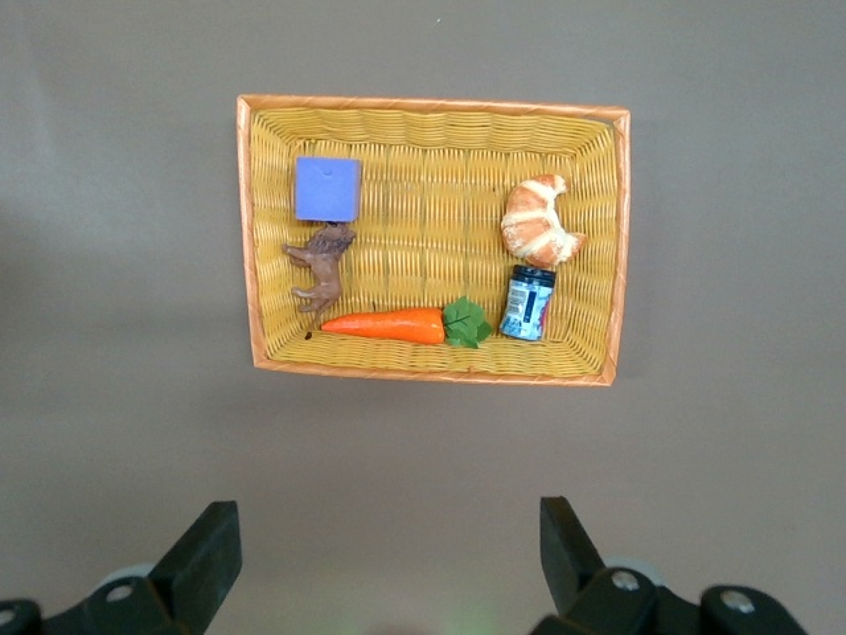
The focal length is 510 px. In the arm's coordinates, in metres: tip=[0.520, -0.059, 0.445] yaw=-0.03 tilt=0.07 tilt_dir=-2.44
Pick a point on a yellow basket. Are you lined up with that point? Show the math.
Yellow basket: at (431, 103)
Going straight down, the gripper lands at: (432, 312)
Error right in the image ≈ 0.003 m
Error up in the image ≈ 0.210 m
Image right, in the arm's axes = (cos(yaw), sin(yaw)) = (cos(-0.03), sin(-0.03)) = (1.000, -0.030)
Image up, in the arm's axes = (-sin(yaw), cos(yaw)) = (0.030, 1.000)
Move = error right * image right + error up * image up = 0.003 * (1.000, -0.030) + 0.210 * (0.030, 1.000) = (0.009, 0.210) m
New position = tip + move = (0.520, -0.059) + (0.009, 0.210) = (0.529, 0.151) m
Distance to move = sqrt(0.009^2 + 0.210^2) = 0.210 m
Lined up (within 0.02 m)? 0.210 >= 0.02, so no
